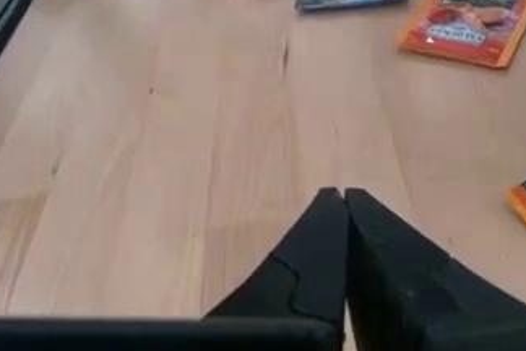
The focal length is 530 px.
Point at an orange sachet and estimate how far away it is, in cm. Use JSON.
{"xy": [469, 23], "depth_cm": 30.5}
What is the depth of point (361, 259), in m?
0.084
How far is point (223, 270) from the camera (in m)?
0.228
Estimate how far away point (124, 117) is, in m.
0.320
